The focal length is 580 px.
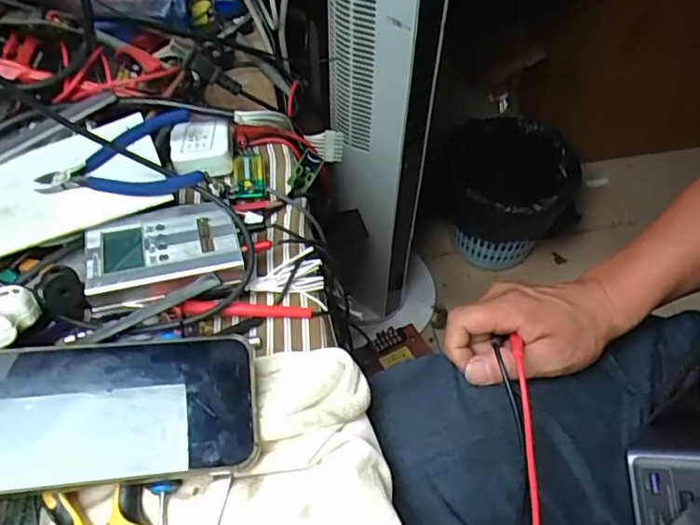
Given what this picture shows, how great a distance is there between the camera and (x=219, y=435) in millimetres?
324

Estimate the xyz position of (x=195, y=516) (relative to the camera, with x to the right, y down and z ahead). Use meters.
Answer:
(-0.084, 0.139, 0.319)

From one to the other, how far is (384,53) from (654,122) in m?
1.045

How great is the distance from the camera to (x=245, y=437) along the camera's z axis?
0.325m

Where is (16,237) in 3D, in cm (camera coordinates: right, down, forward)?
(-22.4, -1.7, 39.1)

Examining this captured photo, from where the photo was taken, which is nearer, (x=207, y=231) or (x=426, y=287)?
(x=207, y=231)

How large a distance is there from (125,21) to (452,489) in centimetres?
44.0

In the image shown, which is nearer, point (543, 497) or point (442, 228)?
point (543, 497)

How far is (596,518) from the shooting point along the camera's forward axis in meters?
0.416

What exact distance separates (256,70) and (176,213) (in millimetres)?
196

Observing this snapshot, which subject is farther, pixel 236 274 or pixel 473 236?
pixel 473 236

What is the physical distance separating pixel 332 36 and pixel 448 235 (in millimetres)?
615

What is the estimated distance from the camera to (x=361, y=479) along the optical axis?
0.339 m

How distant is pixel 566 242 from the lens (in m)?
1.253

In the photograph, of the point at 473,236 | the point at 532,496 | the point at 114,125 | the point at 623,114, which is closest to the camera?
the point at 532,496

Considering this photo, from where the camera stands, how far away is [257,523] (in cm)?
31.7

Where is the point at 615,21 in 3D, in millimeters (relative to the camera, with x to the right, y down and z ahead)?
(526, -476, 1153)

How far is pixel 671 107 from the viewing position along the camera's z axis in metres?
1.450

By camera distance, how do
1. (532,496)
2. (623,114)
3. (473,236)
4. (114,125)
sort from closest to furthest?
(532,496) → (114,125) → (473,236) → (623,114)

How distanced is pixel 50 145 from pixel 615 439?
1.505 feet

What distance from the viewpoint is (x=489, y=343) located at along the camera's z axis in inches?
17.09

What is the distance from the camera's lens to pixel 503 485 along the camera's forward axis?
390 mm

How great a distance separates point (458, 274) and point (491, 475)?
85.8 centimetres
